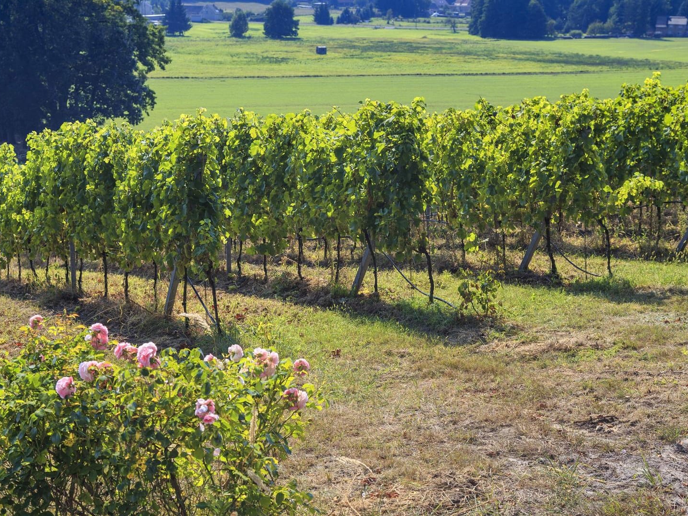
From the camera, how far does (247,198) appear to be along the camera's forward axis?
14217mm

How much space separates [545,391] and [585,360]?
106cm

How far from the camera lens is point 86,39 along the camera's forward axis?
132ft

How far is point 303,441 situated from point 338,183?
642 cm

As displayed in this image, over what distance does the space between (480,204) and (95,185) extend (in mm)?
6789

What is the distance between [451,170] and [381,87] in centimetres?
5307

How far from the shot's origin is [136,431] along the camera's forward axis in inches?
195

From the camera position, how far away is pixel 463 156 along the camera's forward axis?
15382 mm

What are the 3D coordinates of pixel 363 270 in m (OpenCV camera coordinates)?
(0.29, 0.18, 12.51)

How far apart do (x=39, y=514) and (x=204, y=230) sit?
5.78m

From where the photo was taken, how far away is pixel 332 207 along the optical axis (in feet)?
42.0

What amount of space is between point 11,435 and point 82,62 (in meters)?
39.5

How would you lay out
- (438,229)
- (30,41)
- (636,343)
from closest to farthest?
(636,343) → (438,229) → (30,41)

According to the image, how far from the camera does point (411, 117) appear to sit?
12.1 metres

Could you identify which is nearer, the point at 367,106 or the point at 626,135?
the point at 367,106

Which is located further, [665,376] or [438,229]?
[438,229]

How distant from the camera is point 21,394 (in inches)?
197

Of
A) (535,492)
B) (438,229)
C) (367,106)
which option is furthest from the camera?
(438,229)

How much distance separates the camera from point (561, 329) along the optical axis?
33.1ft

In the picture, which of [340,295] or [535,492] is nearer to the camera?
[535,492]

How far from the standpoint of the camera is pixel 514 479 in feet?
20.8

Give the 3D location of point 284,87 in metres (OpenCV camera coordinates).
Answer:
(-4.67, -13.25, 66.68)

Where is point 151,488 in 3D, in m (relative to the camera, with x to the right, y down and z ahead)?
(-1.23, 1.47, 5.48)
